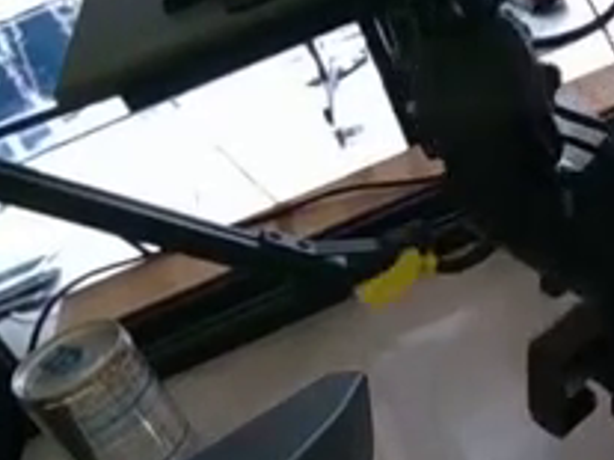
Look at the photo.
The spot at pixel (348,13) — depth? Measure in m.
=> I'd say 1.117 m.
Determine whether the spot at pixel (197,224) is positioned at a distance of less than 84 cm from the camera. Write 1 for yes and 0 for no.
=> 1
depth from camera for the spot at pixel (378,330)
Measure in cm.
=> That's 62.2 cm.
